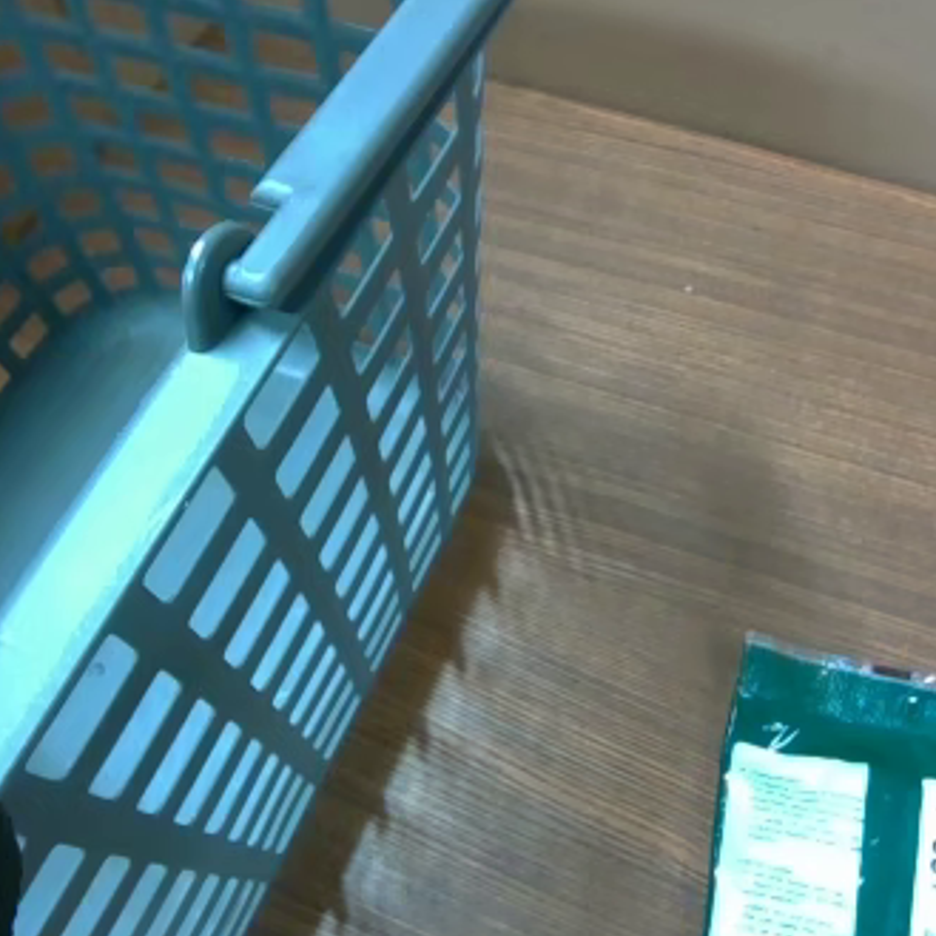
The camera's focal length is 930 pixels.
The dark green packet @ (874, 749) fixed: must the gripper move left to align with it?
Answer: no
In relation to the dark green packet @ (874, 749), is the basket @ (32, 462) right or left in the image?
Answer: left
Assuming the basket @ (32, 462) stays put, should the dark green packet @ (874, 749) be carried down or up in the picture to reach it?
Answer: up
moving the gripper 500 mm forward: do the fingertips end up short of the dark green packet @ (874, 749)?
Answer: no
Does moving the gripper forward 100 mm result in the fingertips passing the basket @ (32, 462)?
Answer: no
